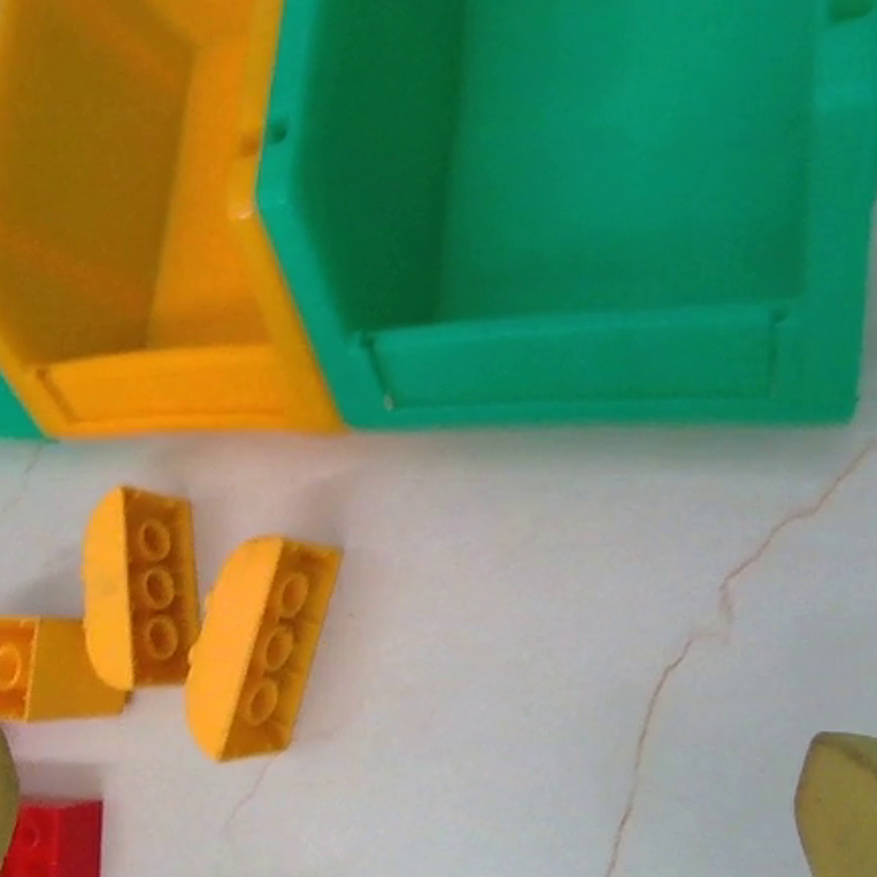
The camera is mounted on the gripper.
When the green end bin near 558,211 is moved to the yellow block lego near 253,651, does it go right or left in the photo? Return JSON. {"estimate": "left"}
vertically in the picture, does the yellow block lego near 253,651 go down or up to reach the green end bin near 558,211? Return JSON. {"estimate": "up"}
